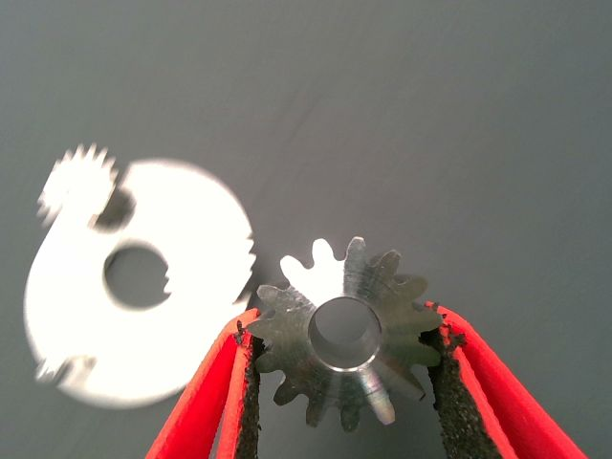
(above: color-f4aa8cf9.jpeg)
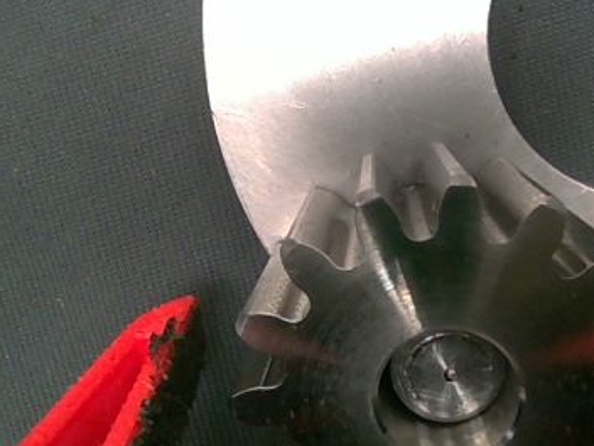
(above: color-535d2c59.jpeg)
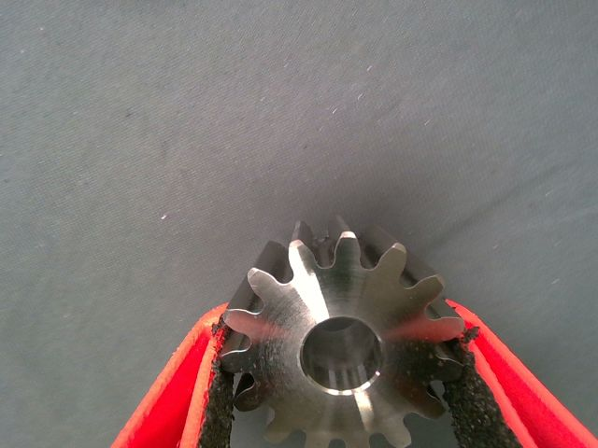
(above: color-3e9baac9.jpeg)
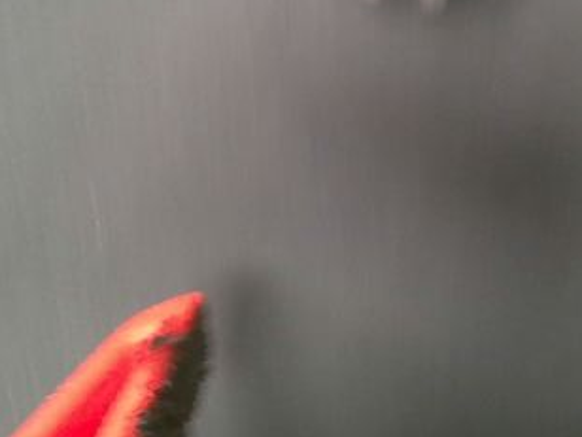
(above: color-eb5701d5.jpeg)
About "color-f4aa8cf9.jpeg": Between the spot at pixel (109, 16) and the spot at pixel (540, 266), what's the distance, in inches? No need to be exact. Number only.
14
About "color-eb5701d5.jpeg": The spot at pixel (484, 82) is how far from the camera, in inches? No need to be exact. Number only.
4
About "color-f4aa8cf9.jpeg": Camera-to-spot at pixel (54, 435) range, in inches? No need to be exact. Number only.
9
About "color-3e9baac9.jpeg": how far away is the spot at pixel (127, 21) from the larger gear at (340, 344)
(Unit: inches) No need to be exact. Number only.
5
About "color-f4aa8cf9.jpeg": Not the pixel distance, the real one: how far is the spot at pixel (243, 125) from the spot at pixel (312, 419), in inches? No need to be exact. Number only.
8
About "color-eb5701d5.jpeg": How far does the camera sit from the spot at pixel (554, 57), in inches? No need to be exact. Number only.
4
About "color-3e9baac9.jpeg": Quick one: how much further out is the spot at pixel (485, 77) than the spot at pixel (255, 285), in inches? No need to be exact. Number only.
2
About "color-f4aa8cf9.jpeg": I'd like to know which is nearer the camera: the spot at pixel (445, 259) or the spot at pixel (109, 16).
spot at pixel (445, 259)
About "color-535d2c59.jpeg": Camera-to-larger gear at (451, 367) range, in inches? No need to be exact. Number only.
3
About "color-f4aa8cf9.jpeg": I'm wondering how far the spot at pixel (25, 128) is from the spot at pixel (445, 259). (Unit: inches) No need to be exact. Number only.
12
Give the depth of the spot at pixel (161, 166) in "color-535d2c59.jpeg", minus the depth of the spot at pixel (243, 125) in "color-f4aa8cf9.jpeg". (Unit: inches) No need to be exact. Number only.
-5
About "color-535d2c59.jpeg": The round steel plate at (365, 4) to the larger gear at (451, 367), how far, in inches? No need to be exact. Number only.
2
